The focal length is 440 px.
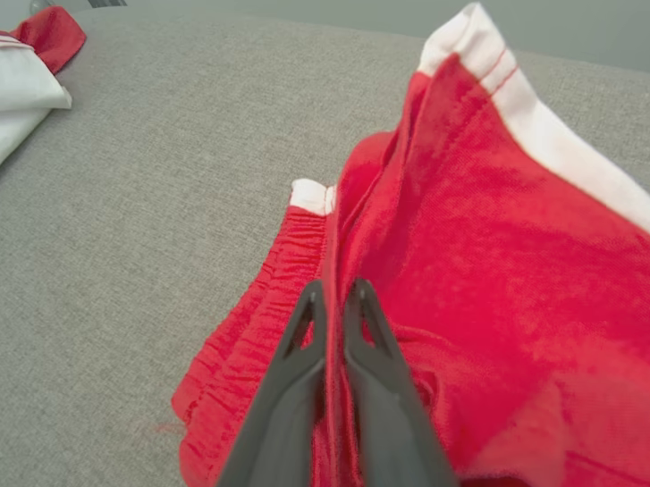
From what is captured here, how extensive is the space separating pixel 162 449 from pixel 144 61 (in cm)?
29.7

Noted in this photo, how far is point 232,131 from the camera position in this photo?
27.4 centimetres

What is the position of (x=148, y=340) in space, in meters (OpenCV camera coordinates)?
(-0.082, 0.046, 0.203)

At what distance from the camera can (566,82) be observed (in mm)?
257

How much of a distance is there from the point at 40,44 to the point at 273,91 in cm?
22.4

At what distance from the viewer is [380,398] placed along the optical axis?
0.070 meters

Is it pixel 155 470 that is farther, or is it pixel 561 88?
pixel 561 88

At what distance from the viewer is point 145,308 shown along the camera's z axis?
0.214 metres

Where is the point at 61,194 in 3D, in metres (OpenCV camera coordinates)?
(-0.166, -0.031, 0.275)

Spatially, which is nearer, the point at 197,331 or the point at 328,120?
the point at 197,331

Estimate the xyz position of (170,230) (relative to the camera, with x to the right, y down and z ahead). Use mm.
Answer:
(-84, -7, 238)

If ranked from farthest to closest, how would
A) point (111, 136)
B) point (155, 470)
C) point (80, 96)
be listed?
point (80, 96)
point (111, 136)
point (155, 470)

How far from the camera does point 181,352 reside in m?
0.196

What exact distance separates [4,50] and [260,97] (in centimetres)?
17.7

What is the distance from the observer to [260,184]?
0.799 ft

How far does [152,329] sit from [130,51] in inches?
10.45

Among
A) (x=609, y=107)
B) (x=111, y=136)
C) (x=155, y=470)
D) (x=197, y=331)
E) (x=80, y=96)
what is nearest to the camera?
(x=155, y=470)

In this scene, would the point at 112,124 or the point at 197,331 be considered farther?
the point at 112,124

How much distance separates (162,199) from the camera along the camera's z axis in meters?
0.252

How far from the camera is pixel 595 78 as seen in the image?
0.256m

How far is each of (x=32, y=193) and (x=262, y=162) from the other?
0.158 meters

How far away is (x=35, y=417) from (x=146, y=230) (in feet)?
0.343

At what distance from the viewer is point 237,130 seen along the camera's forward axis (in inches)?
10.80
